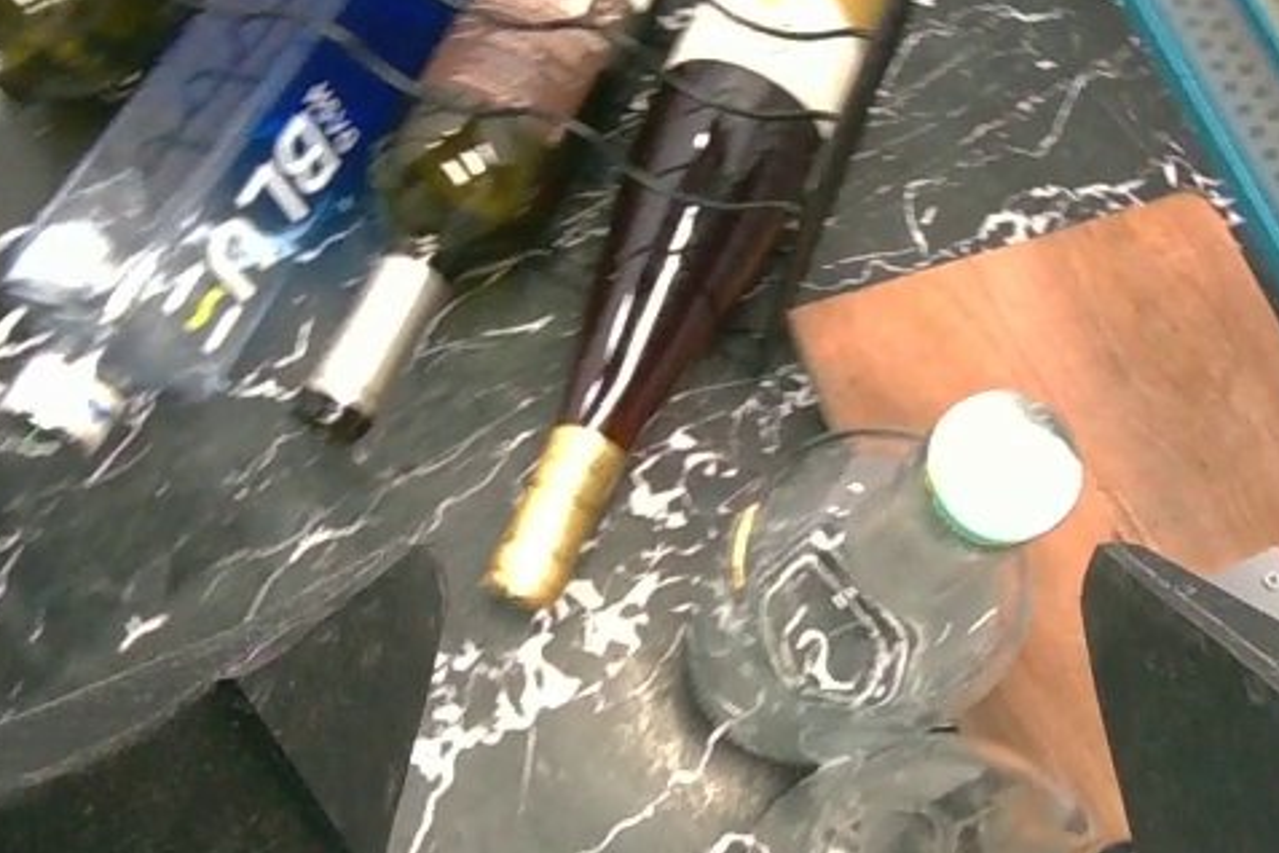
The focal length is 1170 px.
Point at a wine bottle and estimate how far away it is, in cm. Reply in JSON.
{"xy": [770, 52], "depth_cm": 46.4}
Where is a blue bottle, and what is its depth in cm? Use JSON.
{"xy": [210, 189], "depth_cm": 40.7}
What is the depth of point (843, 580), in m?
0.316
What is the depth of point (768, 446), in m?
0.495
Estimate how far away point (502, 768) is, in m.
0.433
